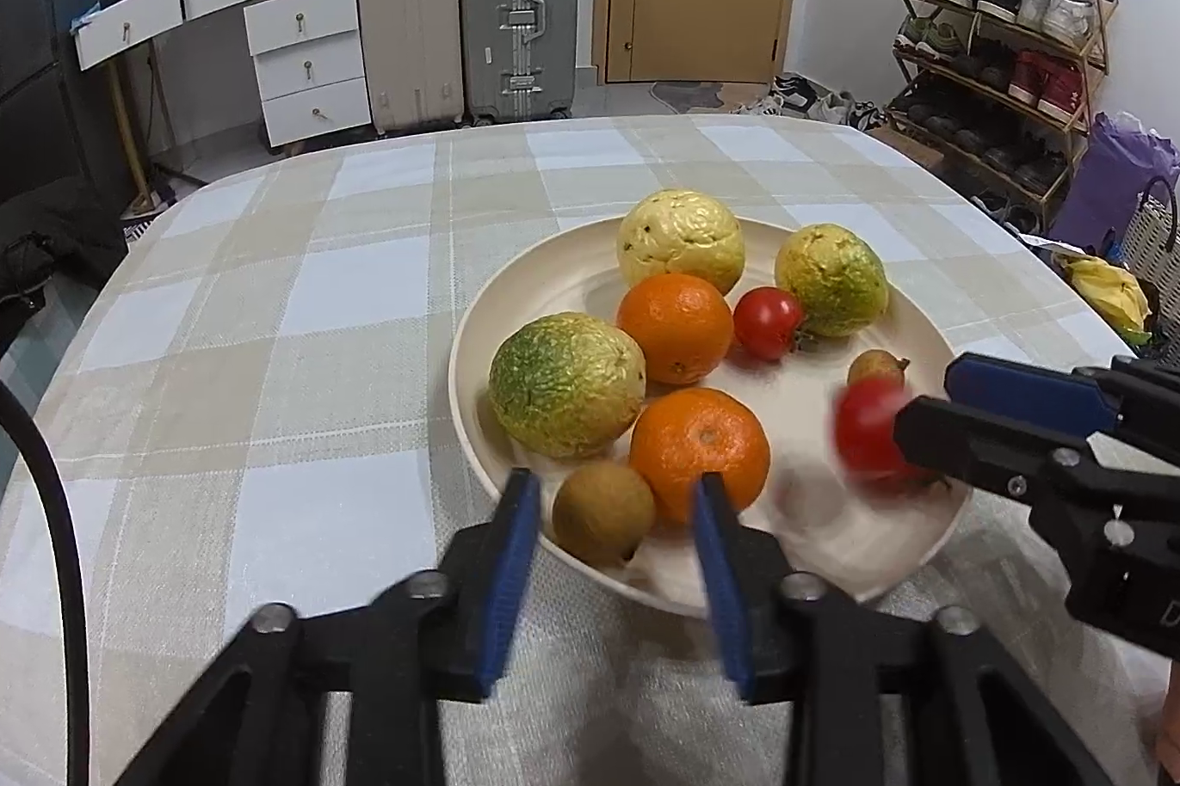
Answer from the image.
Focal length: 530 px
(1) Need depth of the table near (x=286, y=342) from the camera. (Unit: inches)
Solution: around 8.3 in
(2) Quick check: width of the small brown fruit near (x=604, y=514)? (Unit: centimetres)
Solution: around 2.6 cm
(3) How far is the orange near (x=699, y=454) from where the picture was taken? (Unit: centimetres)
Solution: around 13.6 cm
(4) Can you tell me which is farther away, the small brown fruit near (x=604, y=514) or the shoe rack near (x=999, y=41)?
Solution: the shoe rack
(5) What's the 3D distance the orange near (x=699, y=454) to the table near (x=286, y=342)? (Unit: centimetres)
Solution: around 19.1 cm
